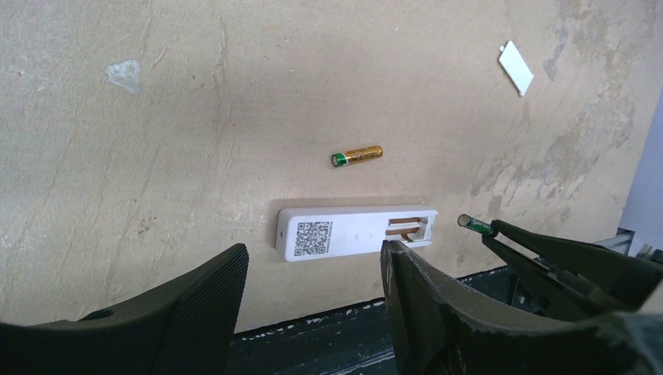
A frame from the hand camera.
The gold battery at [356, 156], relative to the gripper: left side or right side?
right
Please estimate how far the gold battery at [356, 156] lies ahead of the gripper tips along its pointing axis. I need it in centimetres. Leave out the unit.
11.2
